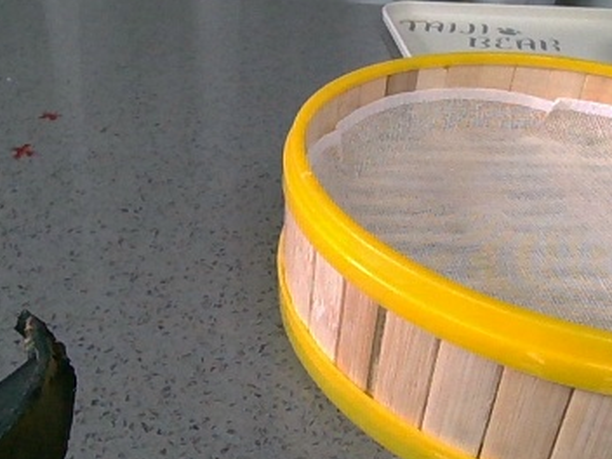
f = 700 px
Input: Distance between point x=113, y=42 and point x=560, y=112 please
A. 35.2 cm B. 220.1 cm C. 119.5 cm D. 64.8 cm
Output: A.
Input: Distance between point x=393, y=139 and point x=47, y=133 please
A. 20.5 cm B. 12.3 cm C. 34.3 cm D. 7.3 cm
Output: A.
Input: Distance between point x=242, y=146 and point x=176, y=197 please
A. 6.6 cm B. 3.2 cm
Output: A.
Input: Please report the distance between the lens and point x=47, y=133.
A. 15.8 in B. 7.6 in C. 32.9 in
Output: A.
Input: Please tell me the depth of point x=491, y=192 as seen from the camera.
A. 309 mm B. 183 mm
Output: A.
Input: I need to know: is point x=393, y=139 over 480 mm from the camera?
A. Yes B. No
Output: B.
